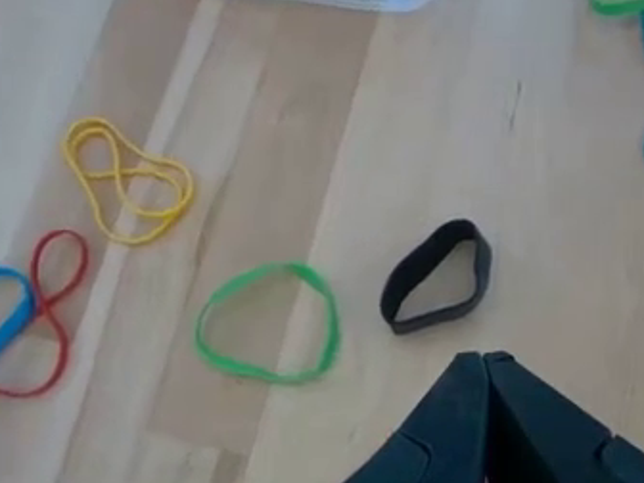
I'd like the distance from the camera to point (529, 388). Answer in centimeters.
That's 8.5 centimeters.
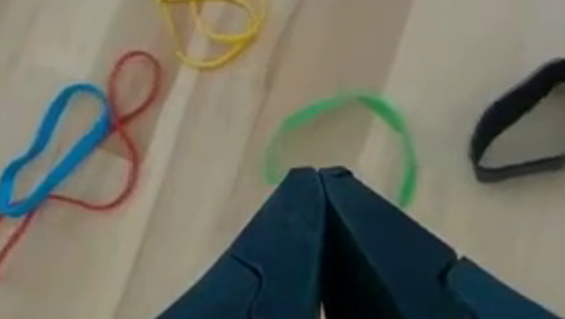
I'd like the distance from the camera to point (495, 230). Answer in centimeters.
That's 25.2 centimeters.
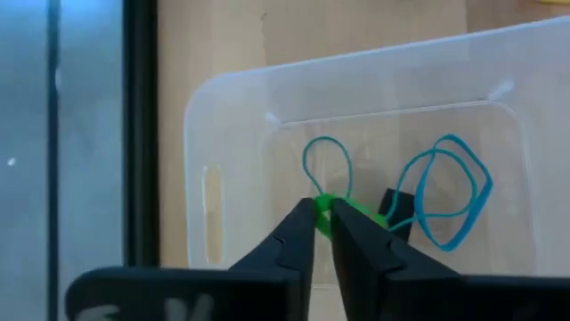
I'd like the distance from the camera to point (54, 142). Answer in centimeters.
That's 27.6 centimeters.
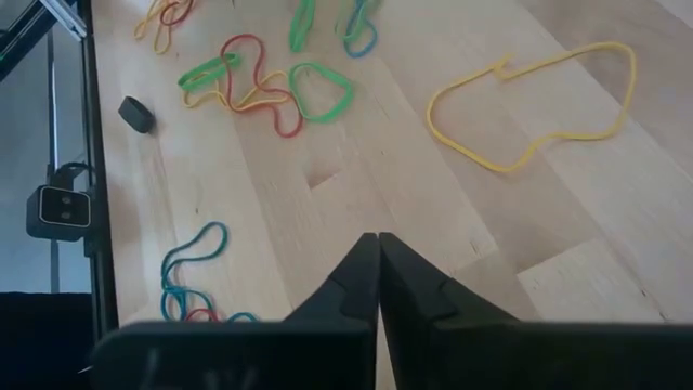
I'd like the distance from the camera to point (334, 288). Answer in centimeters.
That's 6.8 centimeters.
